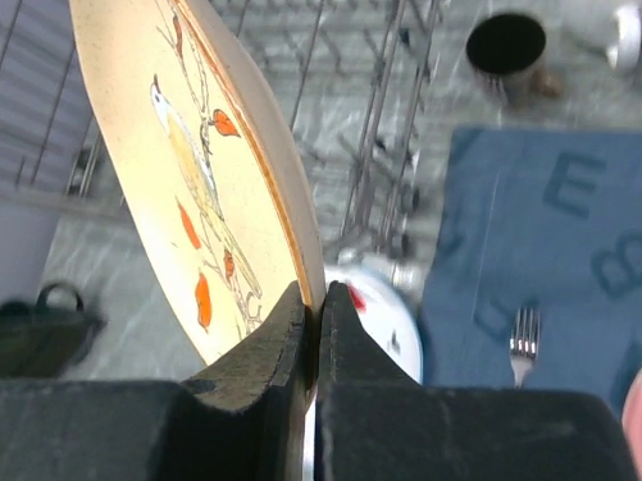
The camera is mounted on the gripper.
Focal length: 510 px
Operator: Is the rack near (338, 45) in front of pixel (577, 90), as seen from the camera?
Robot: No
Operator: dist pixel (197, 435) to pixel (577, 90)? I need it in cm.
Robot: 53.0 cm
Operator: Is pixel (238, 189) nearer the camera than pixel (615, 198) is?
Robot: Yes
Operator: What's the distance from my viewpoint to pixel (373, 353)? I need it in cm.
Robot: 9.2 cm
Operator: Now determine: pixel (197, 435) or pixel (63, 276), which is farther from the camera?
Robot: Pixel (63, 276)
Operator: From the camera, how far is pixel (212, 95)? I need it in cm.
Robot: 16.9 cm
